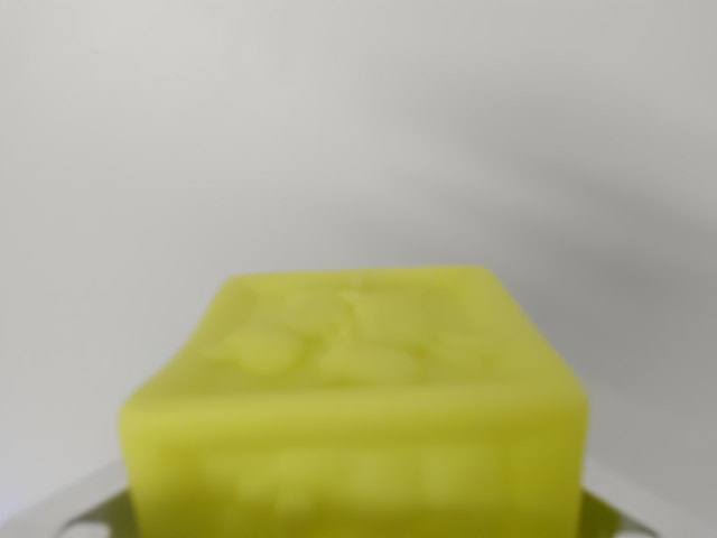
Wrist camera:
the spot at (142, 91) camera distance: 0.340 m
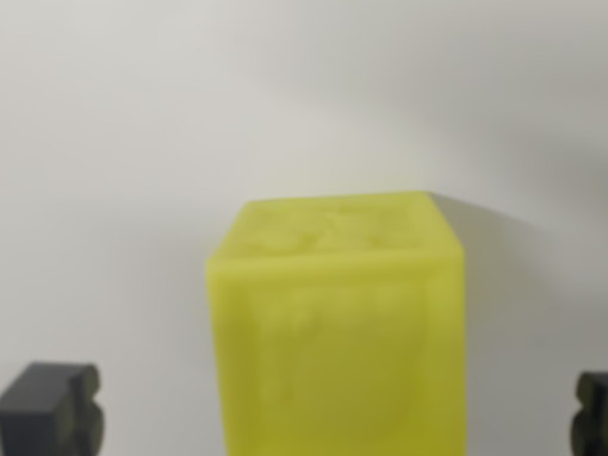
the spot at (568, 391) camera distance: 0.181 m
